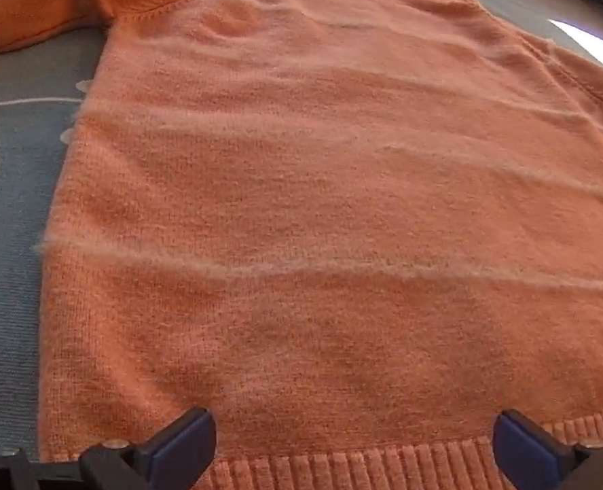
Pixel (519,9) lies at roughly 62.0cm from the camera.
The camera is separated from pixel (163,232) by 21.0cm.
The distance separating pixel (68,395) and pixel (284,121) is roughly 18.5cm.
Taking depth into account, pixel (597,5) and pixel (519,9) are 50.4cm apart.
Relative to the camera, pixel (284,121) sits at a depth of 27.7cm.
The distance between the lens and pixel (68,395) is 15.3cm.
